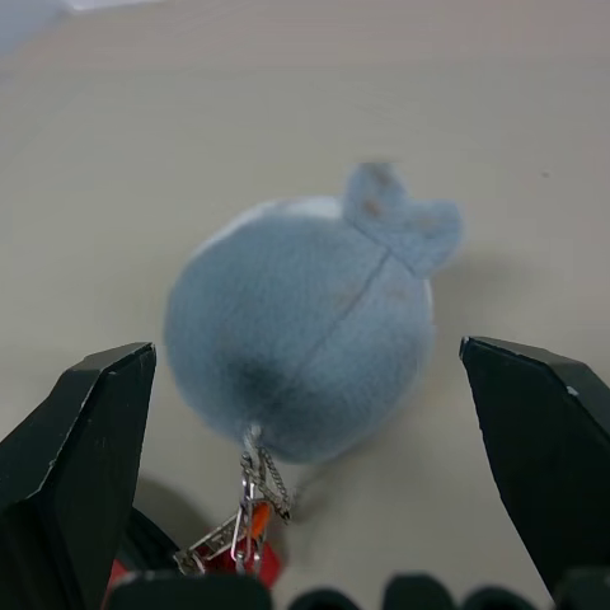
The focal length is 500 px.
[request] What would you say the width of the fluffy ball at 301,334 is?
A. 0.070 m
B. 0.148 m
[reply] A.
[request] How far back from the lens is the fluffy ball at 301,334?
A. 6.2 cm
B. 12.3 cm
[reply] B.
